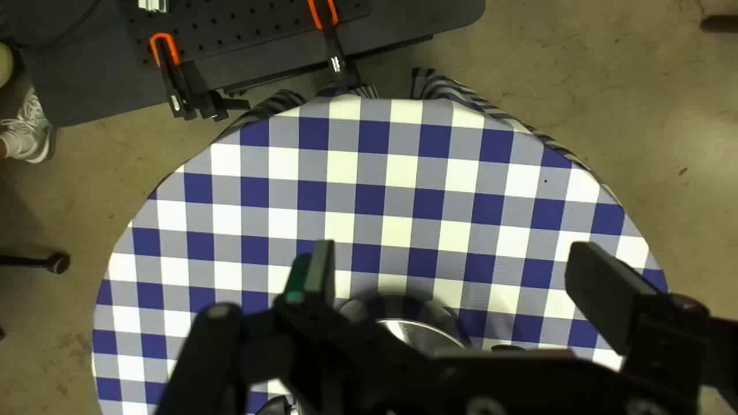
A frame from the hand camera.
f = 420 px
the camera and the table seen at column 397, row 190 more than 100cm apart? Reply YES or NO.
NO
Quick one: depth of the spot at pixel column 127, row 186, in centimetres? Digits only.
140.1
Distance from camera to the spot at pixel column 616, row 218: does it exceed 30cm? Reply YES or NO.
YES
